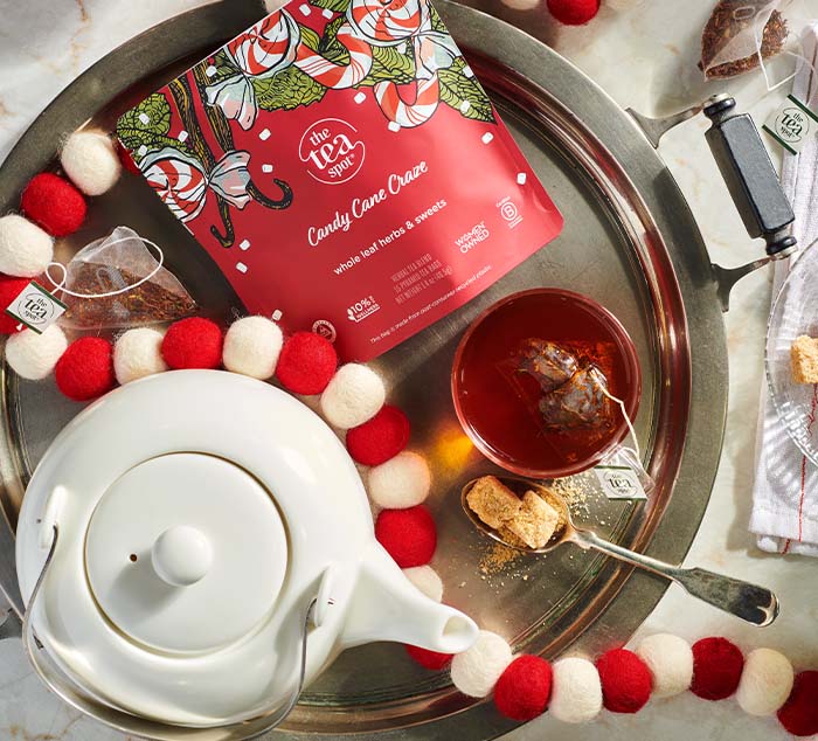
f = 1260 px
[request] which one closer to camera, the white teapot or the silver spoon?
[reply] white teapot
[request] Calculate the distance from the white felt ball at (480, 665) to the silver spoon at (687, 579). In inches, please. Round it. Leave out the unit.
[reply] 4
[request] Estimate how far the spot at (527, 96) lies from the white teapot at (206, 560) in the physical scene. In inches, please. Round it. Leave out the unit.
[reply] 10
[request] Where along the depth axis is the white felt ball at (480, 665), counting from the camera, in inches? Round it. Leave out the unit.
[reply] 21
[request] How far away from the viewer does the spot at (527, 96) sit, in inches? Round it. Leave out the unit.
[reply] 21
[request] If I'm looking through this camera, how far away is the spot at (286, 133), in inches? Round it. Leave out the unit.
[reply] 21
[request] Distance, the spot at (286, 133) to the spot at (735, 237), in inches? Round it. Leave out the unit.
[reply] 9
